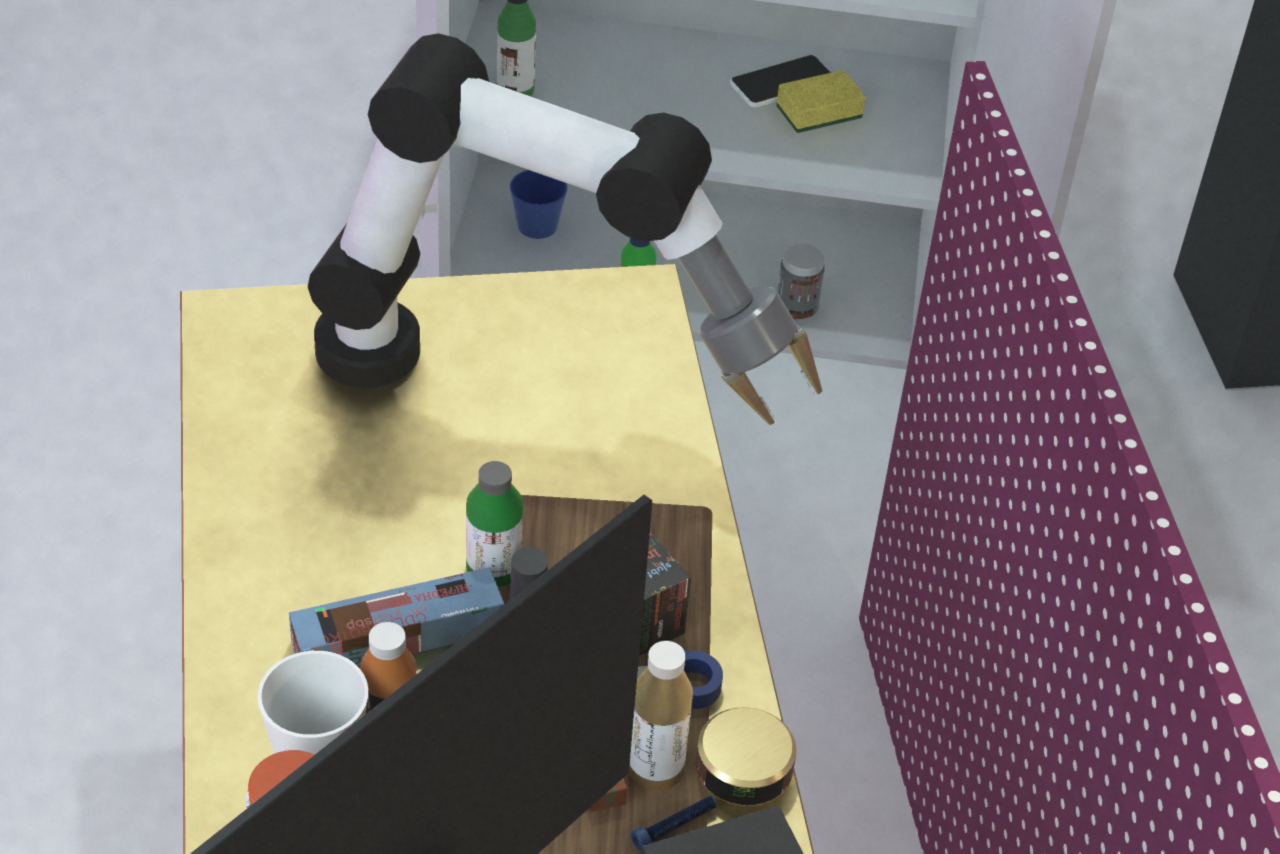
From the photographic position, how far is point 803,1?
9.373ft

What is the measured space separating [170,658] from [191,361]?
2.163ft

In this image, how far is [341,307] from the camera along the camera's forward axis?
87.19 inches

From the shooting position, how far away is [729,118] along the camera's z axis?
3.15 meters

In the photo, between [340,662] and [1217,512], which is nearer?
[340,662]

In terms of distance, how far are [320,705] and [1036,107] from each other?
3.898ft

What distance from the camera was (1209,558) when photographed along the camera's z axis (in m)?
3.05

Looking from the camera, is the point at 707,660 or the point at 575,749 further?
the point at 707,660

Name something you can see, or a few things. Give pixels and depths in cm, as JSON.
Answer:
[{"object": "cup", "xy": [311, 700], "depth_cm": 193.2}, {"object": "bolt", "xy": [671, 822], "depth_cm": 191.4}]

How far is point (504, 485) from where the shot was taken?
2025mm

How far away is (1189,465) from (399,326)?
1.34m

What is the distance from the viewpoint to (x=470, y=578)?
2055mm

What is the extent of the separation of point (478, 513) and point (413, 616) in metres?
0.11

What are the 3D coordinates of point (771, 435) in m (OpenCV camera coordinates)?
(0.183, 0.012, 3.164)

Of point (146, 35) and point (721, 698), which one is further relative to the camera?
point (146, 35)

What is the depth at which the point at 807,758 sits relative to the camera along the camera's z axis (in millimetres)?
2777

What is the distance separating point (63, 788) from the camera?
2687mm

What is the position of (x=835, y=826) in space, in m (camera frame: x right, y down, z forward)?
(0.233, 0.476, 2.709)
